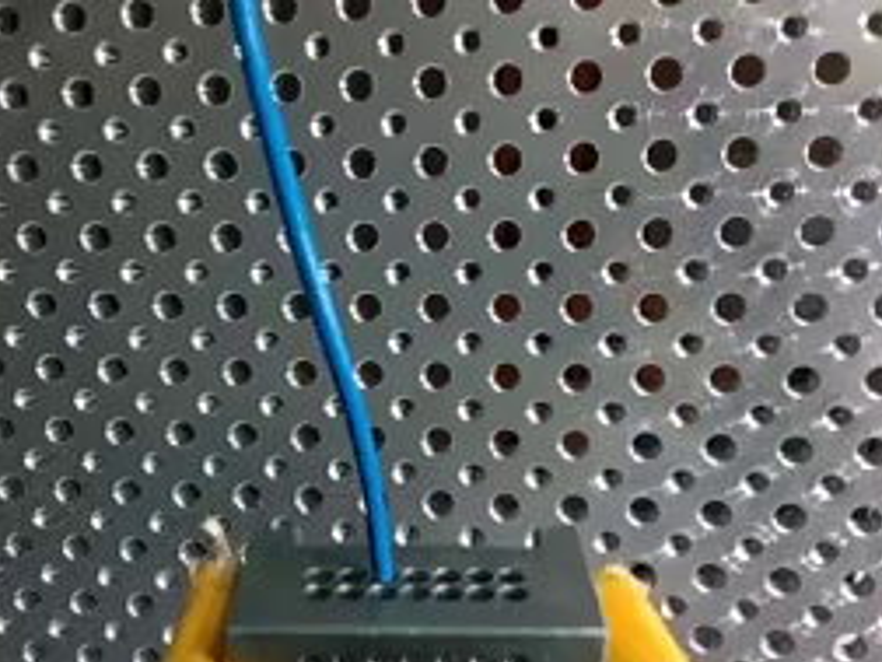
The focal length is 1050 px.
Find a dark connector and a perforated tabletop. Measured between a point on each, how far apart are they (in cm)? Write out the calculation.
Dark connector: pixel (418, 607), depth: about 11.5 cm
Perforated tabletop: pixel (792, 264), depth: about 27.9 cm
Offset across the image: about 12.1 cm
Depth offset = 27.9 - 11.5 = 16.4 cm
Straight-line distance = sqrt(offset across the image^2 + depth offset^2) = sqrt(12.1^2 + 16.4^2) = 20.4 cm
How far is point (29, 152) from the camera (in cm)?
30.5
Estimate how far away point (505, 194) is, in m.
0.29
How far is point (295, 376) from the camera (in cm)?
31.6
